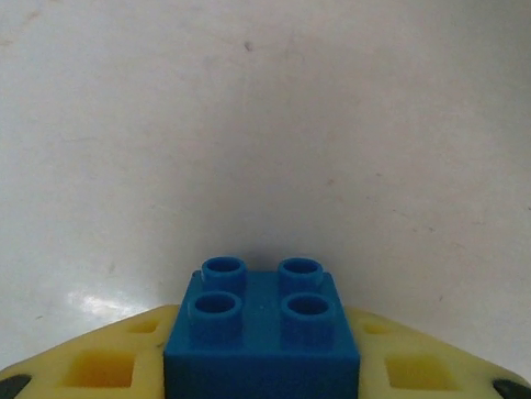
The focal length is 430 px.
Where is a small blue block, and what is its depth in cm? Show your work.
Pixel: (262, 356)
Endpoints: (165, 348), (356, 348)
Size in pixels = 356 - 165 = 191 px
Real size ~ 3.2 cm
Distance = focal length * real size / size in pixels = 430 * 3.2 / 191 = 7.2 cm
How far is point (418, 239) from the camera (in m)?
0.10
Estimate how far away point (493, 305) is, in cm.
10.2
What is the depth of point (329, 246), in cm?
10.2
